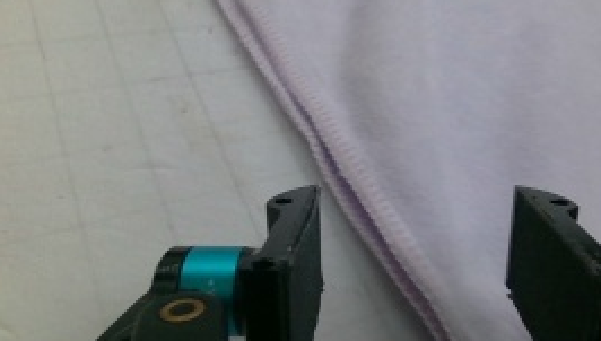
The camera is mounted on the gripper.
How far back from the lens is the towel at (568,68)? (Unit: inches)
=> about 8.2 in
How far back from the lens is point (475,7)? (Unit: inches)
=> about 9.0 in
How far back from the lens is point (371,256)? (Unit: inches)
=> about 5.3 in
